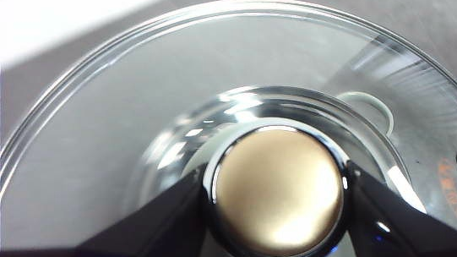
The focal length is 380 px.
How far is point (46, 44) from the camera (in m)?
0.654
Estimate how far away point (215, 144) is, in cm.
12.3
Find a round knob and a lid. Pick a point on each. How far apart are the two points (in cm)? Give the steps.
Round knob: at (279, 178), depth ~ 10.8 cm
Lid: at (115, 132), depth ~ 42.2 cm
Offset in the image plane ~ 17.8 cm
Depth offset = 42.2 - 10.8 = 31.4 cm
Total distance = sqrt(offset in the image plane**2 + depth offset**2) = sqrt(17.8**2 + 31.4**2) = 36.1 cm
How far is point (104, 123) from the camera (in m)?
0.425
